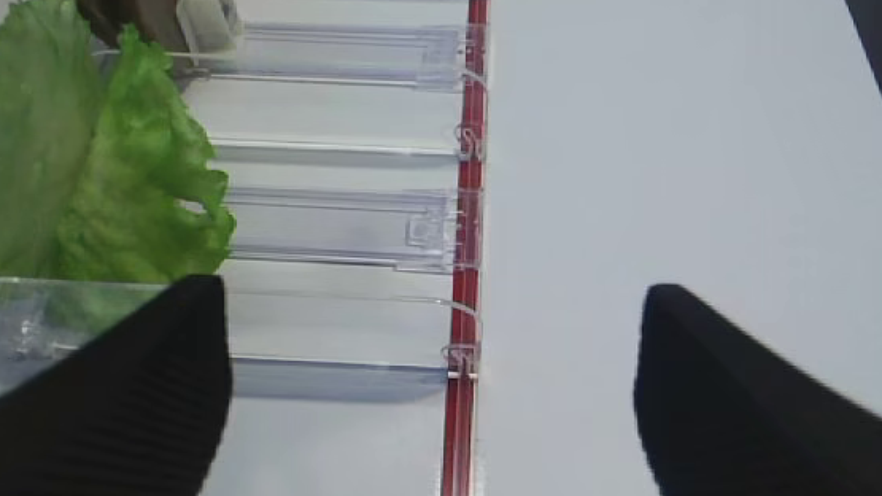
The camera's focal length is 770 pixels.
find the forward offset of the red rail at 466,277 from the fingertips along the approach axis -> 0.180 metres.
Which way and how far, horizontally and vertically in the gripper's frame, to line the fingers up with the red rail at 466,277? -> Right: 0.011 metres; down: 0.098 metres.
